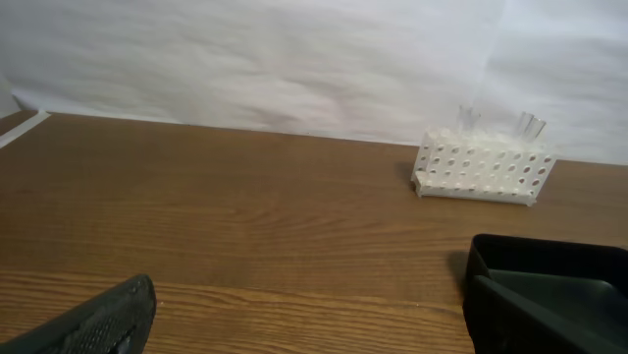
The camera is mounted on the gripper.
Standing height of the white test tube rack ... 0.090 metres
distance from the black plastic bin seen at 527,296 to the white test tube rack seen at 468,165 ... 0.190 metres
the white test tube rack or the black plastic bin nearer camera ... the black plastic bin
